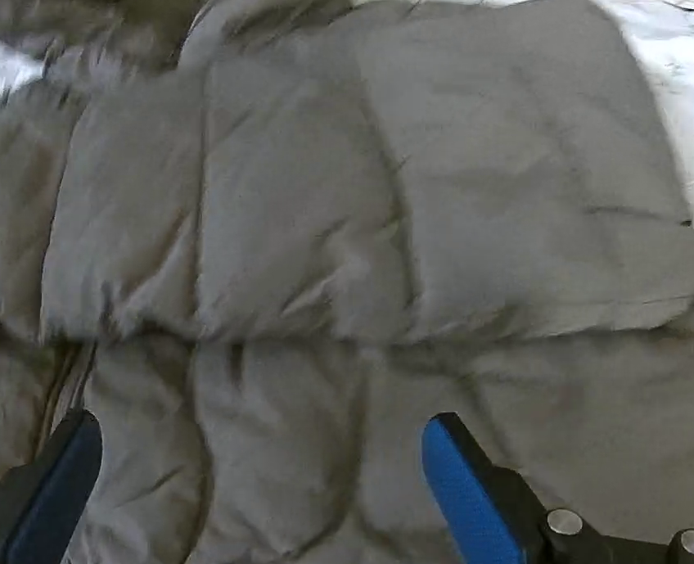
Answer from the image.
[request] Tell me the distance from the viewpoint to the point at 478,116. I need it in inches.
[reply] 7.4 in.
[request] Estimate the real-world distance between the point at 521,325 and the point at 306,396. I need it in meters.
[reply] 0.072 m.
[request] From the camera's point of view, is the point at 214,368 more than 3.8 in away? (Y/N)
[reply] Y.
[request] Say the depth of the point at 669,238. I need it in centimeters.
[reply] 15.7 cm.
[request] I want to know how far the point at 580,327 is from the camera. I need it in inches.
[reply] 6.0 in.
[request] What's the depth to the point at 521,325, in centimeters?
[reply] 15.3 cm.
